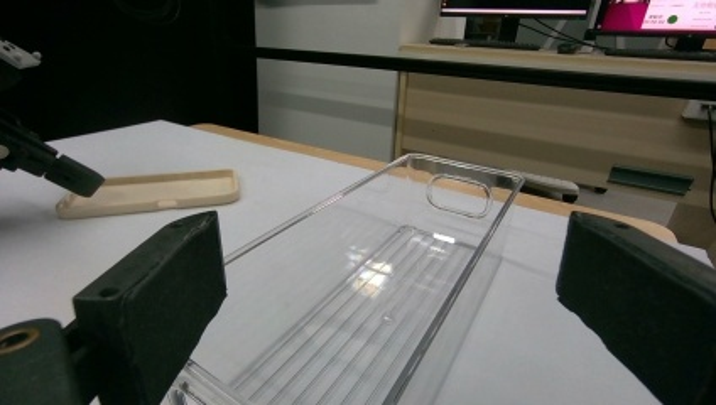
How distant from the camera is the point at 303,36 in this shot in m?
1.619

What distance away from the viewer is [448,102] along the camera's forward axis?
143.7cm

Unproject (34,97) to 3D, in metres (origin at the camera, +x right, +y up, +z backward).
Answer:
(-1.008, 0.332, -1.139)

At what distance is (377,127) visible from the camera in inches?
63.65

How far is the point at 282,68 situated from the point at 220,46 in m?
0.334

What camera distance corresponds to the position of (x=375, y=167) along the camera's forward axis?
0.564 meters

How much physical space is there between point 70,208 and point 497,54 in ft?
4.273

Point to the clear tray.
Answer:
(397, 279)

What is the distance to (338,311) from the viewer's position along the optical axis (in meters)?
0.243

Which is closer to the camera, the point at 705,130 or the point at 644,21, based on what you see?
the point at 705,130

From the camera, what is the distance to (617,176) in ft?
4.051

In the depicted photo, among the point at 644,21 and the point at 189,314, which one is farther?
the point at 644,21

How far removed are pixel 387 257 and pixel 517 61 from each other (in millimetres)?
1190

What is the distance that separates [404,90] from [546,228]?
1255mm

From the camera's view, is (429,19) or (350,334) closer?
(350,334)

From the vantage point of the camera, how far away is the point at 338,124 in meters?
1.713

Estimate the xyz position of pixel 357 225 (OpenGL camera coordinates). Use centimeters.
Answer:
(0.1, -1.7, -27.4)

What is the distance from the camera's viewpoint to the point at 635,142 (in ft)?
3.840
